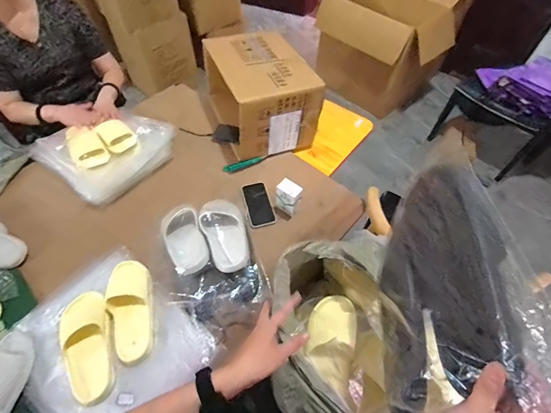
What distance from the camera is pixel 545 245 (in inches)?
60.07

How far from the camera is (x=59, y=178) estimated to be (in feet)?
3.06

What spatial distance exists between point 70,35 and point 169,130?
0.53 metres

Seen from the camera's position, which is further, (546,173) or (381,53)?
(381,53)

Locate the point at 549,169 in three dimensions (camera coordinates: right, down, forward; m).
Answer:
(1.415, -0.194, 1.568)

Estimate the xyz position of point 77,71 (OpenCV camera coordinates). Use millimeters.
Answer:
(-755, -514, 1155)

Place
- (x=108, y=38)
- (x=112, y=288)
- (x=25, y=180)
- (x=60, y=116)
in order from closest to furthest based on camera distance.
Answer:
(x=112, y=288)
(x=25, y=180)
(x=60, y=116)
(x=108, y=38)

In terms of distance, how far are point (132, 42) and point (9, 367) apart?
1.78m

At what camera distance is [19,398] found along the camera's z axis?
629 millimetres

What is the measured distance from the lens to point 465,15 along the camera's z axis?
1.87 metres

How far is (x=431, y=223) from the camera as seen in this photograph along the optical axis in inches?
15.72

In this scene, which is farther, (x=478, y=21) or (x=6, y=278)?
(x=478, y=21)

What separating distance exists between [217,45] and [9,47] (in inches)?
27.57

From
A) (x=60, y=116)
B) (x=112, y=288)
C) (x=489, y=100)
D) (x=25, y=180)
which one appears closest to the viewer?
(x=112, y=288)

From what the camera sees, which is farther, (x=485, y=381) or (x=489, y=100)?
(x=489, y=100)

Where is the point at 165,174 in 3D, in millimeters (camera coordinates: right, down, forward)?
(-376, -110, 1039)

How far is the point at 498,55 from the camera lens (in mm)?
1857

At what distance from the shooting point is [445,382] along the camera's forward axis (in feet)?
1.07

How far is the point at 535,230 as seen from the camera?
1.56 m

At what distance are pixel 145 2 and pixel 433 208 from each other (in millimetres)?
1945

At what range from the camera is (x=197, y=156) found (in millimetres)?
1065

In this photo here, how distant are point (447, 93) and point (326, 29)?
2.996 ft

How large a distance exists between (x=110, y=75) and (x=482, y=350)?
57.60 inches
